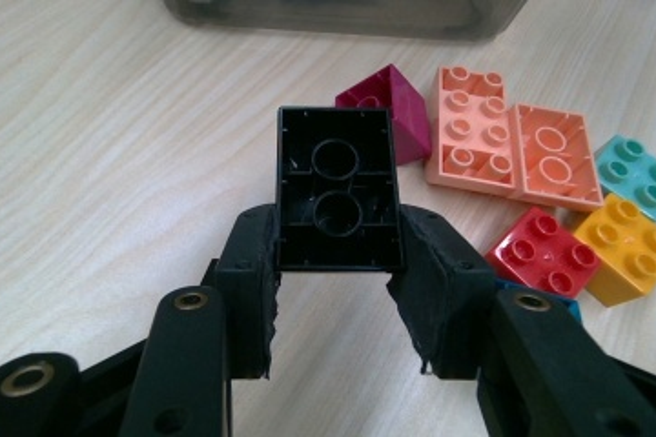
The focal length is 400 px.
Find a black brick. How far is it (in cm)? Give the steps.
Position in the image: (338, 186)
Edges: (277, 189), (396, 189)
Size in pixels = 396 - 277 = 119 px
Actual size ≈ 3.1 cm
Distance from the camera = focal length × actual size / size in pixels = 400 × 3.1 / 119 = 10.4 cm
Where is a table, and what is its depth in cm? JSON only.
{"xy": [82, 164], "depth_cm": 17.3}
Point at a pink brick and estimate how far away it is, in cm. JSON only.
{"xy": [465, 132], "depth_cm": 16.7}
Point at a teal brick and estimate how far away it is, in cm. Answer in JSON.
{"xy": [642, 172], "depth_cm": 16.9}
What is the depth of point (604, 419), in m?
0.047
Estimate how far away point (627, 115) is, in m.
0.210
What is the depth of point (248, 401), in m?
0.136
